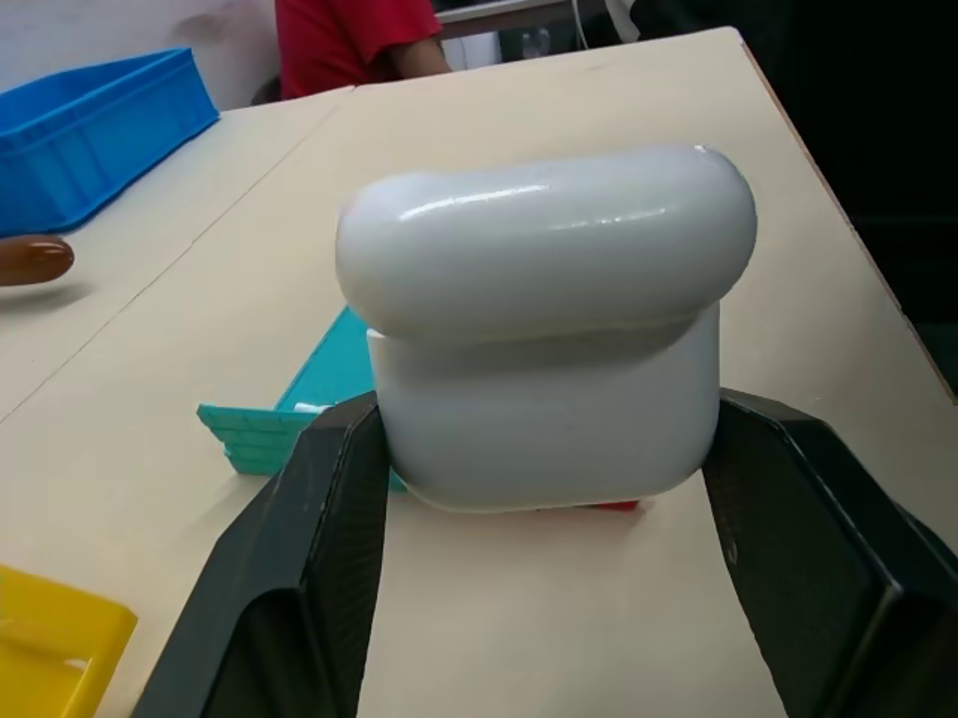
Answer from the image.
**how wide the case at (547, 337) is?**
About 48 mm

